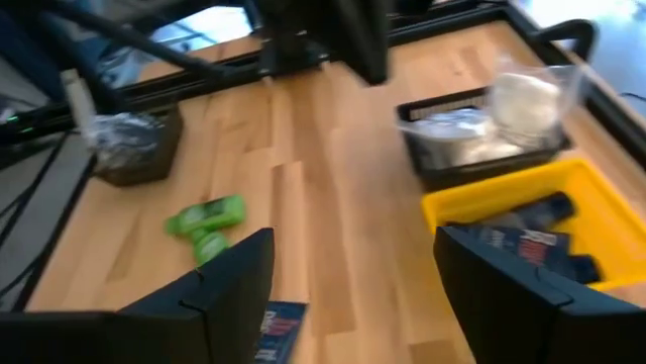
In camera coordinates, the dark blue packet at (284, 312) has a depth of 322 millimeters.
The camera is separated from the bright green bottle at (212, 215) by 392 millimeters.
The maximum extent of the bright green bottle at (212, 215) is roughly 101 millimeters.
